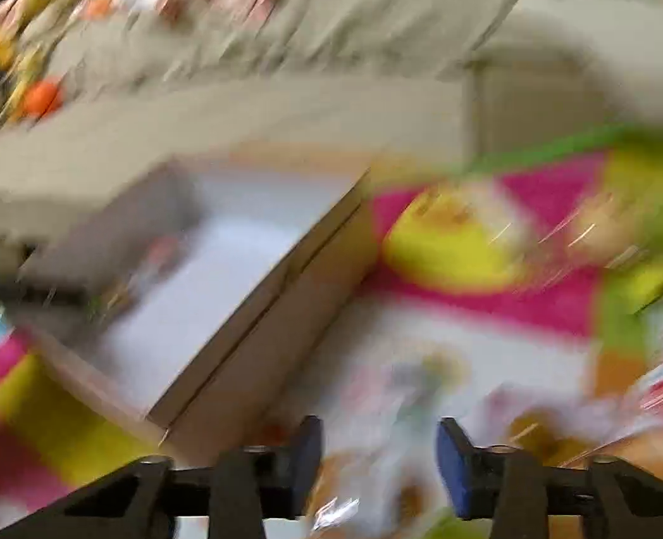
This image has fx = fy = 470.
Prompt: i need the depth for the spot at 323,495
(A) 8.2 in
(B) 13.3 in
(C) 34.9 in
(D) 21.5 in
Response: A

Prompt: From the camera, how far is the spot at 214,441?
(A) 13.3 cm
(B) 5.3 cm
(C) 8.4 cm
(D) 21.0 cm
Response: D

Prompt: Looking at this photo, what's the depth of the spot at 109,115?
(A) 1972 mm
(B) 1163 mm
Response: B

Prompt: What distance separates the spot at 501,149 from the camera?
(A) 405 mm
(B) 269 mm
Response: A

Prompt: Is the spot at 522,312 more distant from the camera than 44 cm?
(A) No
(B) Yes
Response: A

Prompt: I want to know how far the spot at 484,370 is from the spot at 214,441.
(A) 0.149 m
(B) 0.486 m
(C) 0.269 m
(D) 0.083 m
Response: A

